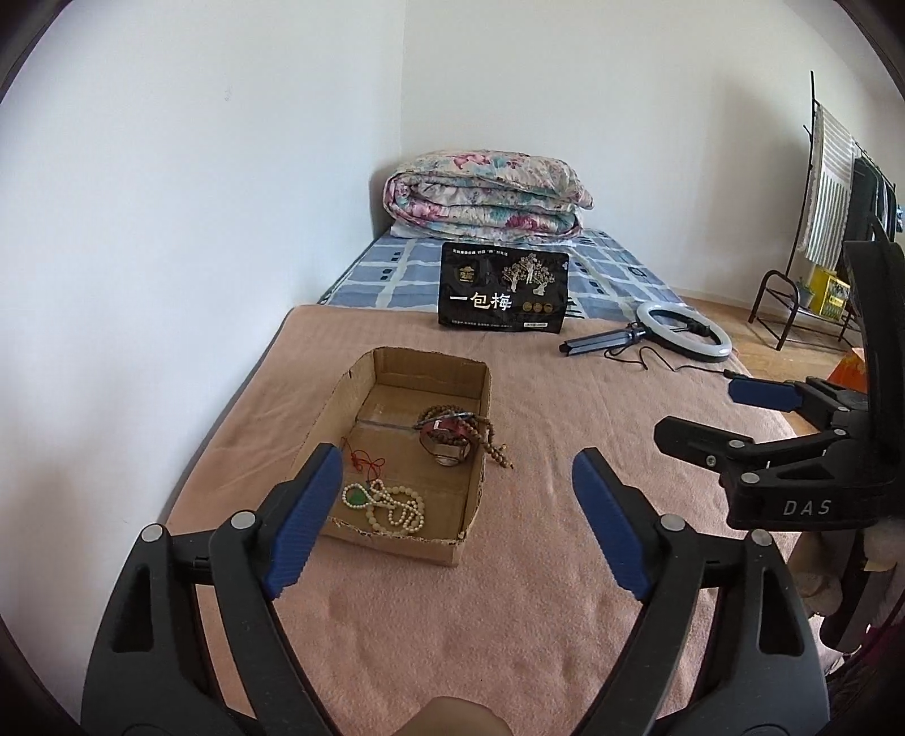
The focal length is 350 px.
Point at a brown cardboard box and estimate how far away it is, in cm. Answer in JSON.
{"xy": [340, 407], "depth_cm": 39.5}
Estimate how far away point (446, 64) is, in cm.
118.9
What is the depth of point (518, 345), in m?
0.605
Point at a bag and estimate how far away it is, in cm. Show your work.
Pixel: (504, 291)
Endpoints: (438, 283), (567, 295)
Apparent size = √((567 − 438)² + (295 − 283)²) = 130 px
Physical size ≈ 23.7 cm
Depth = focal length × physical size ÷ apparent size = 350 × 23.7 ÷ 130 = 63.8 cm
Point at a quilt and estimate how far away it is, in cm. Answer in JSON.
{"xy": [487, 195], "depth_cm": 112.2}
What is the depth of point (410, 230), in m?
1.177
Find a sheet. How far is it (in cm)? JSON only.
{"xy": [396, 272], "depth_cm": 92.5}
